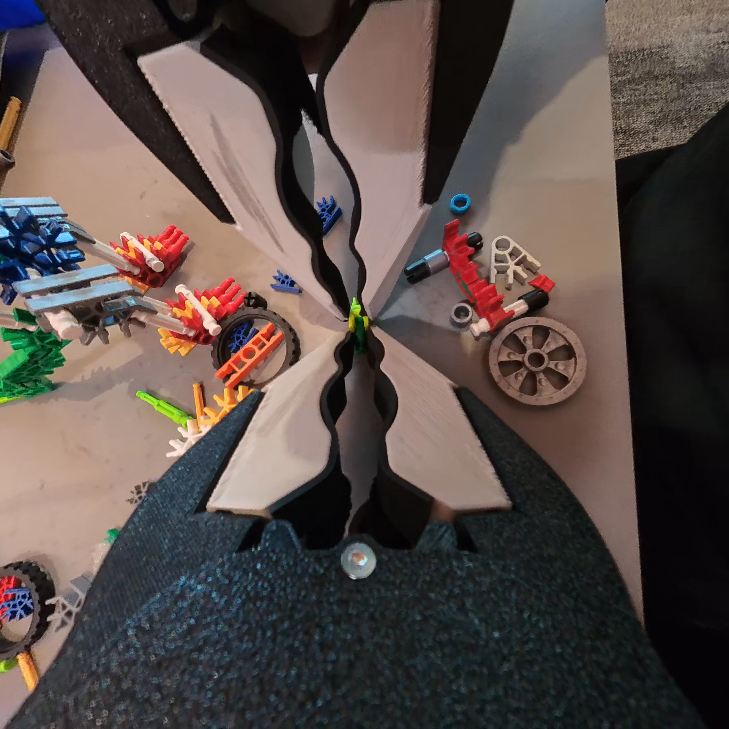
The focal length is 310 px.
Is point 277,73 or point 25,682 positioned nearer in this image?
point 277,73

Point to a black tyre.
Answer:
(294,352)

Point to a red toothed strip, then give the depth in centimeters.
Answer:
(471, 276), 13.8 centimeters

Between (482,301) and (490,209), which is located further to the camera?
(490,209)

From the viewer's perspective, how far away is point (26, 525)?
6.74 inches

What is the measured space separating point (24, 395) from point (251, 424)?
7.61 inches

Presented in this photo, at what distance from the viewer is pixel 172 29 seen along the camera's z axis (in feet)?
0.204

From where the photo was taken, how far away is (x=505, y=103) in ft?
0.522

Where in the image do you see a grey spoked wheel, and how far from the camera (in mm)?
[536,361], 135 mm

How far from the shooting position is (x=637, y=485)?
0.414ft

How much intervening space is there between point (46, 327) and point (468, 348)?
0.527 feet

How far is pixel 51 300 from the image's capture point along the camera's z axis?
0.330 feet

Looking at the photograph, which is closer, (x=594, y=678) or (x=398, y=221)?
(x=594, y=678)

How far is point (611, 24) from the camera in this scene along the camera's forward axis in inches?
36.11

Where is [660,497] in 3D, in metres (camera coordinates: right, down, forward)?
(0.117, 0.052, 0.121)

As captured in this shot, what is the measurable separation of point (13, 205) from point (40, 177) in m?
0.149

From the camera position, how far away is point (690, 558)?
114 millimetres

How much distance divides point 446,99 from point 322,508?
3.84 inches

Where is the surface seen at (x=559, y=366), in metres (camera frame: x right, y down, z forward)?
(0.082, 0.001, 0.129)

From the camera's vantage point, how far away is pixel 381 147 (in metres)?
0.077

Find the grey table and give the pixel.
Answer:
(548, 454)
